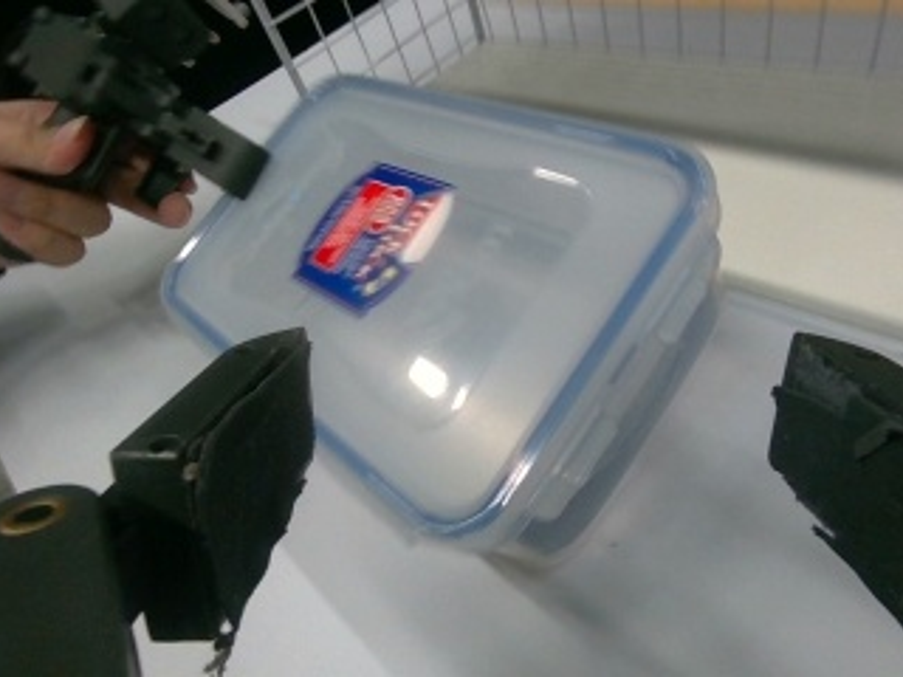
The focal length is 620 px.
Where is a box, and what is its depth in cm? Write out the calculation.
Pixel: (475, 235)
Opposite edges: (333, 456), (584, 122)
Size in pixels = √((584 − 333)² + (456 − 122)²) = 418 px
True size ≈ 13.1 cm
Depth = focal length × true size / size in pixels = 620 × 13.1 / 418 = 19.4 cm
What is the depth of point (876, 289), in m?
0.22
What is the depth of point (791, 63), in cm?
33.2
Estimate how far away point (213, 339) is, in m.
0.23
